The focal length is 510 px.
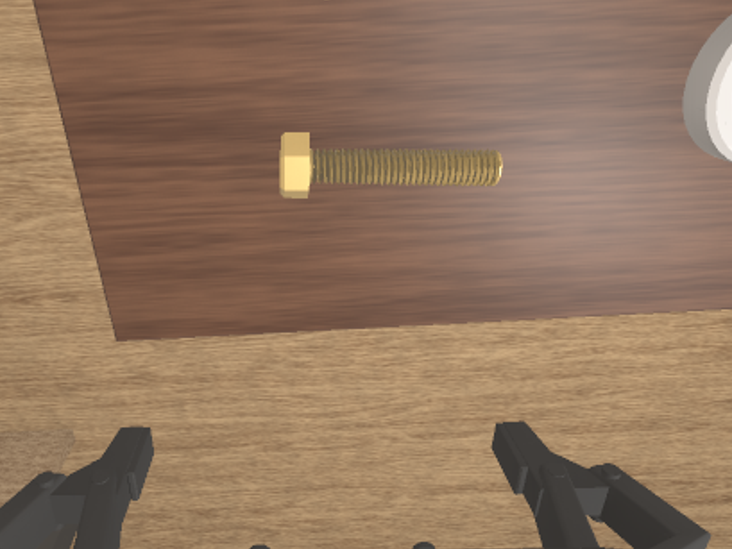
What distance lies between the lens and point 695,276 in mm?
365

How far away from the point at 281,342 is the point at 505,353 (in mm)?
534

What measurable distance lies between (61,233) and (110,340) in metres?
0.274

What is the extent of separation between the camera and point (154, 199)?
0.288 meters

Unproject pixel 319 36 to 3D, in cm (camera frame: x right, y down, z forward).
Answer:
(-2.6, -12.3, 26.5)

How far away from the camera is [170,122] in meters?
0.271

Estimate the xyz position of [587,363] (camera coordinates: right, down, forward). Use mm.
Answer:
(522, 217, 1336)

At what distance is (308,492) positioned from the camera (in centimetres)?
141.6

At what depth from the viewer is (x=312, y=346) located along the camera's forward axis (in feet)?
3.950

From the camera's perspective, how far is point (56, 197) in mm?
961

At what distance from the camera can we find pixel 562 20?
0.282m

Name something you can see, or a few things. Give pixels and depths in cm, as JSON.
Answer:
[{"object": "bolt", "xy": [382, 167], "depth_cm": 27.9}]

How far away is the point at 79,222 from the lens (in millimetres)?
990
